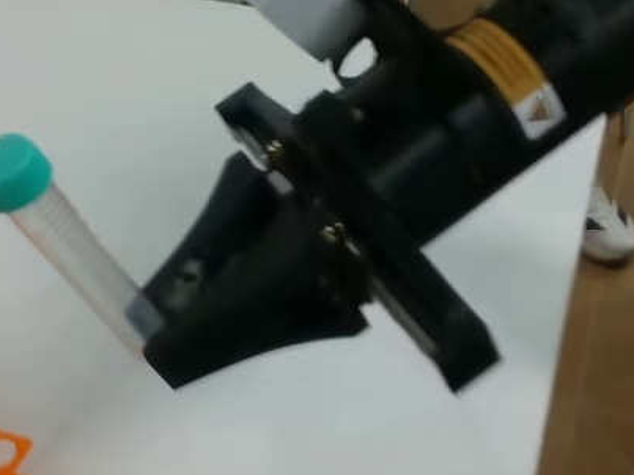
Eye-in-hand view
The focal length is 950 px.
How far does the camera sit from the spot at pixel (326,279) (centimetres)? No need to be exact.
It's roughly 30 cm from the lens.
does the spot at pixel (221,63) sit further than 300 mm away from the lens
Yes
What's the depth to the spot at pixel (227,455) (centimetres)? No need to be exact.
The depth is 53 cm.
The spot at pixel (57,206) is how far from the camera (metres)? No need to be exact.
Close to 0.26 m.
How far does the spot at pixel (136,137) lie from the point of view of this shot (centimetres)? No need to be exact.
I'd estimate 74 cm.
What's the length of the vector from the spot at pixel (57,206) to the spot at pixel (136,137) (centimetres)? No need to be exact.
They're about 49 cm apart.
